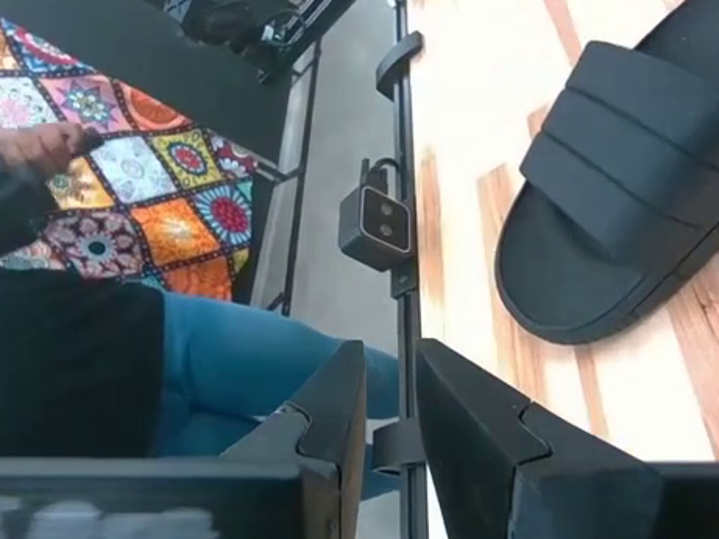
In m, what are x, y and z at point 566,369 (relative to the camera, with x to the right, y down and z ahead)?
(0.103, 0.050, 0.254)

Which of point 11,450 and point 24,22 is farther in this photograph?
point 24,22

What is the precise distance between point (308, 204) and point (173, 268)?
26.19 inches

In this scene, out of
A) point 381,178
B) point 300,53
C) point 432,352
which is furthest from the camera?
point 300,53

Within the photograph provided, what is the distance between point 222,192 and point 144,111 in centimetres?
48.6

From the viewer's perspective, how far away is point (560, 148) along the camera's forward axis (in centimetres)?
24.0

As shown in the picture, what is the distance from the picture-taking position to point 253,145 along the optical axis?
2616 mm

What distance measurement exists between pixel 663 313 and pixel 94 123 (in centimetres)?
225.4

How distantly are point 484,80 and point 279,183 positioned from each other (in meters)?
2.32

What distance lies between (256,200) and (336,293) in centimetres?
85.2

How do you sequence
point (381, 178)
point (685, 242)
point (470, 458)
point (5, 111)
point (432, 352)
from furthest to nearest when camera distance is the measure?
point (5, 111) → point (381, 178) → point (685, 242) → point (432, 352) → point (470, 458)

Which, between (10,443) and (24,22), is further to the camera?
(24,22)

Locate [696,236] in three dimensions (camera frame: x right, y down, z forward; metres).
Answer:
(0.137, -0.014, 0.208)

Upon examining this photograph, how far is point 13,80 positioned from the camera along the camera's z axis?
1.85 meters

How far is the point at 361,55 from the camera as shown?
2519 mm

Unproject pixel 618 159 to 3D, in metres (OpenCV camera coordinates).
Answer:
(0.107, -0.046, 0.213)

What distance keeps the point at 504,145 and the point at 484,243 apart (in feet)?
0.23

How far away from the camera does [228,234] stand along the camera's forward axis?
227.4 centimetres

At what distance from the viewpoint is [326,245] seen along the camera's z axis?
204.9cm

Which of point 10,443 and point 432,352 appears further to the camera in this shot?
point 10,443

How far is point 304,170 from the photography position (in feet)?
8.25

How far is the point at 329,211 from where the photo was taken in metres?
2.15

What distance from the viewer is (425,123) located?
0.42m
